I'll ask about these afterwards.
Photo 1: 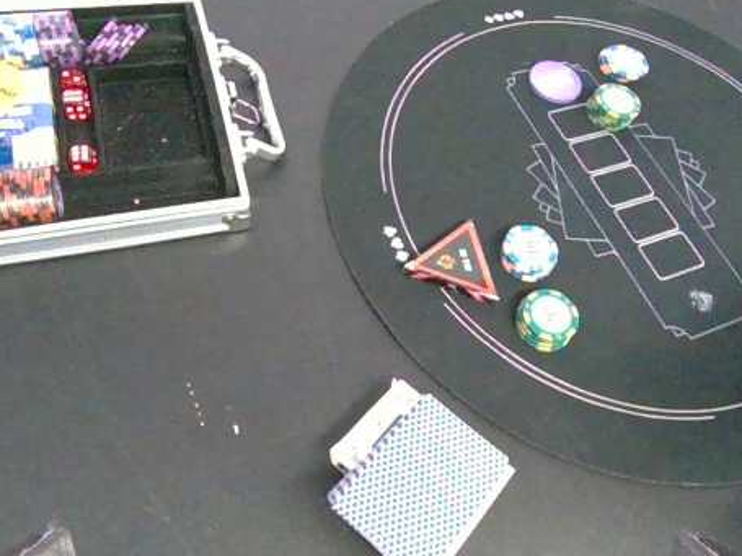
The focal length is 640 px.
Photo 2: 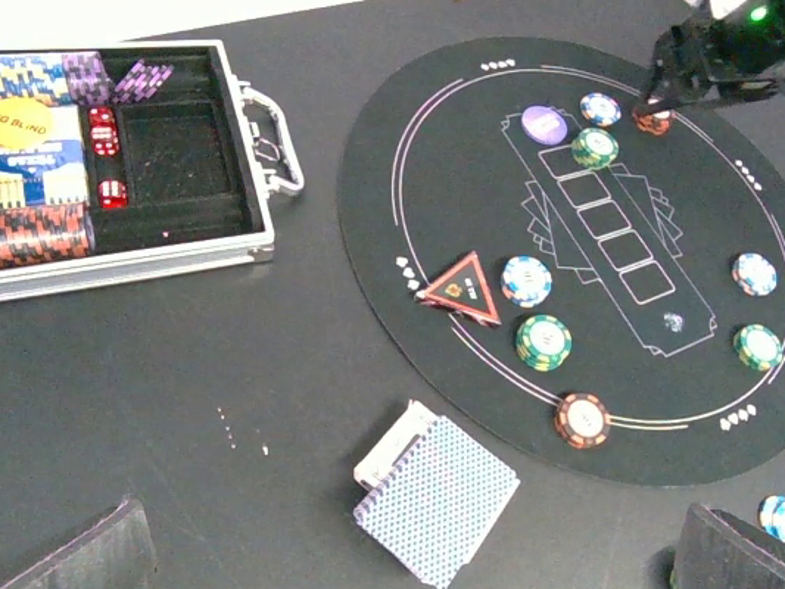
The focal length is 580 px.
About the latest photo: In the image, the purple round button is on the right.
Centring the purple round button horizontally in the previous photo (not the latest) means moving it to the left.
